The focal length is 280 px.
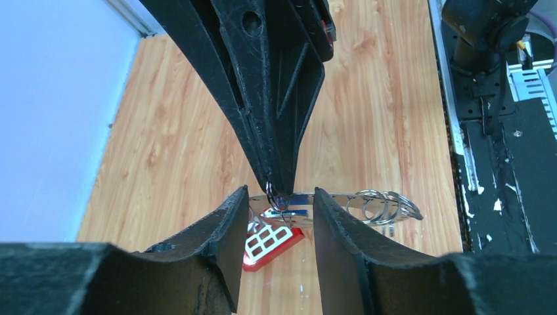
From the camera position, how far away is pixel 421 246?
0.38 metres

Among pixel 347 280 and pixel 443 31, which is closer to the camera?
pixel 347 280

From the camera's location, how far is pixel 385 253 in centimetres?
7.3

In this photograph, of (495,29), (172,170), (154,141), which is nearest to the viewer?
(495,29)

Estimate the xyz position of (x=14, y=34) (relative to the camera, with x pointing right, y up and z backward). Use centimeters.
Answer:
(-50.9, 23.8, -53.3)

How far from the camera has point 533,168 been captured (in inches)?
14.35

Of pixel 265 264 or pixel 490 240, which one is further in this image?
pixel 265 264

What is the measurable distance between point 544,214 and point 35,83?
0.87m

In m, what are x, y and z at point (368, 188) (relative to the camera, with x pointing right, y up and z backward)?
(0.129, -0.042, -0.429)

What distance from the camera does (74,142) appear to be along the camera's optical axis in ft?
2.04

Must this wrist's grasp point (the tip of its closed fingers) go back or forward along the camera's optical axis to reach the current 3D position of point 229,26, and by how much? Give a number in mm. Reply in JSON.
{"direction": "back", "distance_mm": 34}

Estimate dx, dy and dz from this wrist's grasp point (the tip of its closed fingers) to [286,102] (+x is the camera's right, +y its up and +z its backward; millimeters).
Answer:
(3, 47, 7)

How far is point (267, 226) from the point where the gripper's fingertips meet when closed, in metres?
0.29

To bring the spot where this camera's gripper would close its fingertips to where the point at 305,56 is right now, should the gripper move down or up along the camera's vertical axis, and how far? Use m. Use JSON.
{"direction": "up", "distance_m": 0.075}

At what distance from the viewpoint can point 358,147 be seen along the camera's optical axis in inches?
18.02

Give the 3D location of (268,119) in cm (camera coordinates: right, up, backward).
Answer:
(-0.7, 1.8, -12.9)

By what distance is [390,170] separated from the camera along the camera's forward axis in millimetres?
428

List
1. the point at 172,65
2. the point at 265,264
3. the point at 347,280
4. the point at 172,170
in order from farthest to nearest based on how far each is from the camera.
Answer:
the point at 172,65, the point at 172,170, the point at 265,264, the point at 347,280

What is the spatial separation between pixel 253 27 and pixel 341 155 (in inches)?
14.41

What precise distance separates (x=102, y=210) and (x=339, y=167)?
0.50 meters

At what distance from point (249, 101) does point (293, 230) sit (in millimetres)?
312

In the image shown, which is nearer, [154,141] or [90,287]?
[90,287]

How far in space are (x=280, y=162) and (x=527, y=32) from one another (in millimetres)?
524

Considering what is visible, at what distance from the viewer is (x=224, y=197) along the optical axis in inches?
19.96

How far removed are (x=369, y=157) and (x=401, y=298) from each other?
41.5 cm

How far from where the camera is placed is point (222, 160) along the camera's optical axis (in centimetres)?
53.8

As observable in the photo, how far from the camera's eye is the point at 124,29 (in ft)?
2.50
